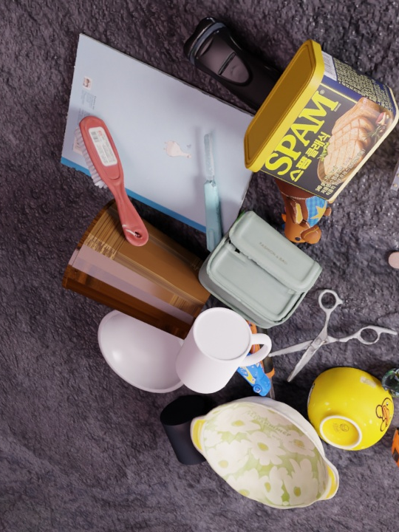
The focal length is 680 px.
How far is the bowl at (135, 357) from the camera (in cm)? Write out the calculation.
Edges: (99, 346), (183, 383)
Actual size across the line of sight ≈ 13.4 cm
Size in pixels = √((183 - 99)² + (383 - 346)²) = 92 px
Depth = focal length · actual size / size in pixels = 680 · 13.4 / 92 = 99.0 cm
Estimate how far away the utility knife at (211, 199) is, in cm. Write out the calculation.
Edges: (209, 132), (214, 248)
Actual size across the line of sight ≈ 14.3 cm
Size in pixels = √((214 - 209)² + (248 - 132)²) = 116 px
Depth = focal length · actual size / size in pixels = 680 · 14.3 / 116 = 83.8 cm
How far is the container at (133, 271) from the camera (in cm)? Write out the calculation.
Edges: (80, 239), (200, 312)
Actual size across the line of sight ≈ 18.2 cm
Size in pixels = √((200 - 80)² + (312 - 239)²) = 140 px
Depth = focal length · actual size / size in pixels = 680 · 18.2 / 140 = 88.4 cm
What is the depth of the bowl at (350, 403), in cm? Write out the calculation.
Edges: (307, 408), (394, 408)
Actual size across the line of sight ≈ 11.7 cm
Size in pixels = 394 - 307 = 87 px
Depth = focal length · actual size / size in pixels = 680 · 11.7 / 87 = 91.4 cm
